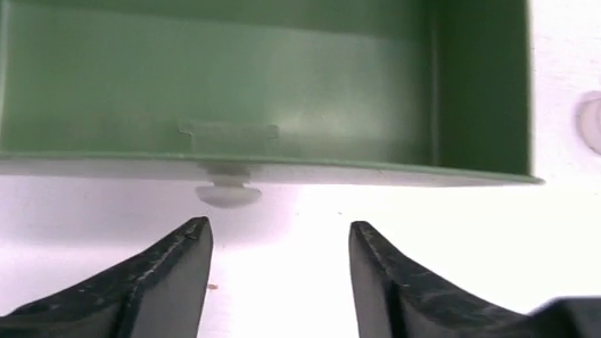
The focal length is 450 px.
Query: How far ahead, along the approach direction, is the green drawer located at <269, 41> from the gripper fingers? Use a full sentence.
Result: In the pointing direction, the distance still to close between the jaws and the green drawer located at <269, 41> is 81 mm.
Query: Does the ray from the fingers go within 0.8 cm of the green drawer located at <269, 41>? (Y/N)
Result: N
